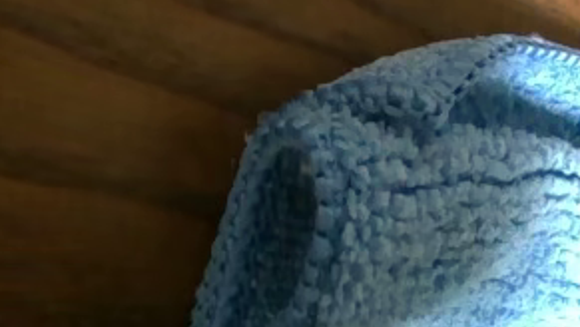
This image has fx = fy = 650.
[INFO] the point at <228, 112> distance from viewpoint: 85 mm
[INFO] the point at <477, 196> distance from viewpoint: 96 mm
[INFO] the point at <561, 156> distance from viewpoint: 105 mm
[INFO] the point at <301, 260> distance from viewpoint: 85 mm
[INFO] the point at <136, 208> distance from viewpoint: 82 mm
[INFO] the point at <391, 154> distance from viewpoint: 87 mm
